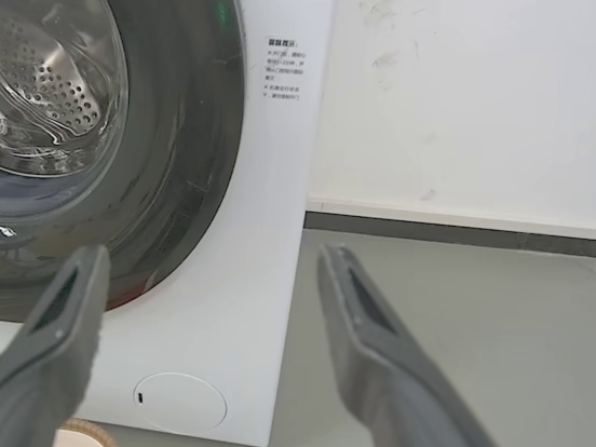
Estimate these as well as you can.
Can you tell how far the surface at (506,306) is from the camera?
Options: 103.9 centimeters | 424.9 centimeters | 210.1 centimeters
103.9 centimeters

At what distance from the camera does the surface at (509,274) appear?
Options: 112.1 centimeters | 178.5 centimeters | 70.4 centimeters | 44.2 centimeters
112.1 centimeters

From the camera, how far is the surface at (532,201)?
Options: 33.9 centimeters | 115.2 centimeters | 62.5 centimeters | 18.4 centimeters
115.2 centimeters

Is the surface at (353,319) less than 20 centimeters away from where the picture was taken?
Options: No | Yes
Yes

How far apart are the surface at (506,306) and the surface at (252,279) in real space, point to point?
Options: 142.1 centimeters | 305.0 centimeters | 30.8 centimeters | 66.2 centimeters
66.2 centimeters

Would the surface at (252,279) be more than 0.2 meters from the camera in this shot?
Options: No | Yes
Yes

